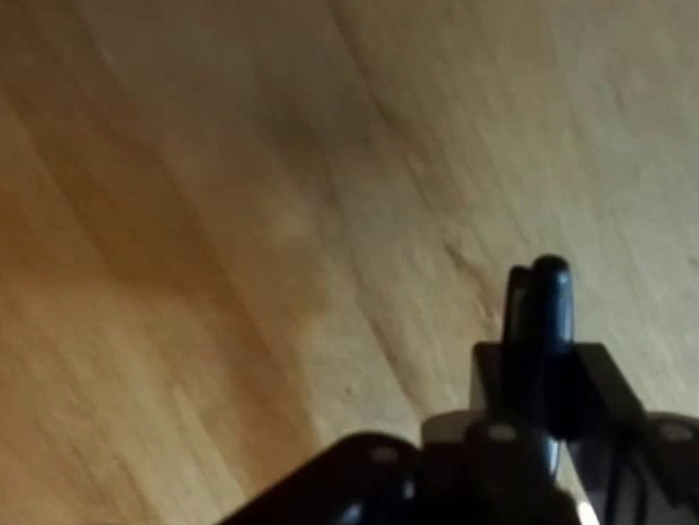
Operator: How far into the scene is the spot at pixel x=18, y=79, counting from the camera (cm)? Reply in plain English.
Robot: The spot at pixel x=18, y=79 is at a depth of 22.6 cm.
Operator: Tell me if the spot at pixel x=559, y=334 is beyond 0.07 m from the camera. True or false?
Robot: true
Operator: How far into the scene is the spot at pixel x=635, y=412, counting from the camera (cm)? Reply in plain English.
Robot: The depth of the spot at pixel x=635, y=412 is 13.3 cm.
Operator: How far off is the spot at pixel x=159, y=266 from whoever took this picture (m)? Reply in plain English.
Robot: The spot at pixel x=159, y=266 sits 0.235 m from the camera.
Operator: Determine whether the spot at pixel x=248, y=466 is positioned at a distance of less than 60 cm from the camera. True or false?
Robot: true
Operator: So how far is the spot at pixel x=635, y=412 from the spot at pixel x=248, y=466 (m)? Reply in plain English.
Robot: The estimated distance from the spot at pixel x=248, y=466 to the spot at pixel x=635, y=412 is 0.146 m.
